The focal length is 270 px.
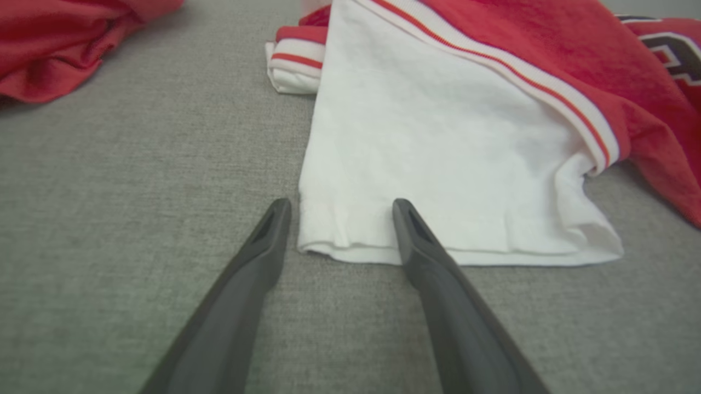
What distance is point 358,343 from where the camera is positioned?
0.260 feet

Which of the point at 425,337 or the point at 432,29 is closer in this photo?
the point at 425,337

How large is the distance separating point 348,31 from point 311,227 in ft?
0.30

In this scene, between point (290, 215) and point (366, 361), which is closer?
point (366, 361)

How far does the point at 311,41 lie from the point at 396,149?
0.07 m

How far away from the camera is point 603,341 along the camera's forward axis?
0.284ft

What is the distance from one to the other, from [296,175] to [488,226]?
80mm

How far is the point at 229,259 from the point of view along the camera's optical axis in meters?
0.09

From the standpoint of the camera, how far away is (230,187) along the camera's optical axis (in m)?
0.10

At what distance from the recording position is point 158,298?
0.08m

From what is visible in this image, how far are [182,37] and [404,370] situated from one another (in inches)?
8.87

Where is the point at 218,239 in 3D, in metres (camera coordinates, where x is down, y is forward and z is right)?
(0.017, 0.092, -0.046)

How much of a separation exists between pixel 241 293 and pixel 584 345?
110 mm

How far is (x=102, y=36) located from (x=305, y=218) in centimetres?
16.6

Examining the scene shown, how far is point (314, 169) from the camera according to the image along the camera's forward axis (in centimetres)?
11.1

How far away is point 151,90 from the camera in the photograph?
136 mm

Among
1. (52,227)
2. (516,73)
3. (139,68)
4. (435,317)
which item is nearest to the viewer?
(435,317)

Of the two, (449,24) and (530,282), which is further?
(449,24)

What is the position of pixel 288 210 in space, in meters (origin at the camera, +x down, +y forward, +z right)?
(0.007, 0.097, -0.022)

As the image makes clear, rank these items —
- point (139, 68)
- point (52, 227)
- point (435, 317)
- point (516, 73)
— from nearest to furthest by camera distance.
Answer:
point (435, 317), point (52, 227), point (516, 73), point (139, 68)

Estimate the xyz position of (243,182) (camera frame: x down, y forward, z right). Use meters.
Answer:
(-0.003, 0.107, -0.043)

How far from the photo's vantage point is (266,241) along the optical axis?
0.262 ft

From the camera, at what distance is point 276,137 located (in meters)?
0.12
